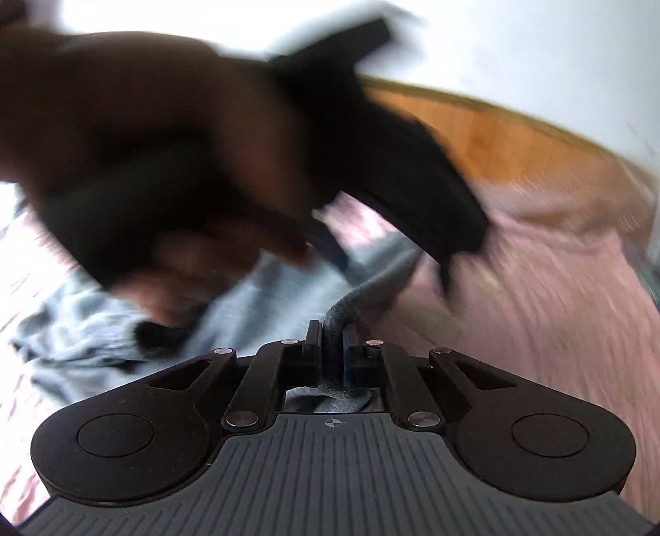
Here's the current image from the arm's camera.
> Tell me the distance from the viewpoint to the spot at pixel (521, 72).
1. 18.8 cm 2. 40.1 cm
2
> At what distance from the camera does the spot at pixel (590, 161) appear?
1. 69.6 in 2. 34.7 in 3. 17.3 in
3
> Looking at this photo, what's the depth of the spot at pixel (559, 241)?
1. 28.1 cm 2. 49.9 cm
2
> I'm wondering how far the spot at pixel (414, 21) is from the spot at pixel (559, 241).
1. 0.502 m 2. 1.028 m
1
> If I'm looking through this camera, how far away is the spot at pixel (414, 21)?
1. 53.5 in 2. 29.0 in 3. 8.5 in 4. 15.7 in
4
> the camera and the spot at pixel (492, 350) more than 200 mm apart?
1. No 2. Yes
2
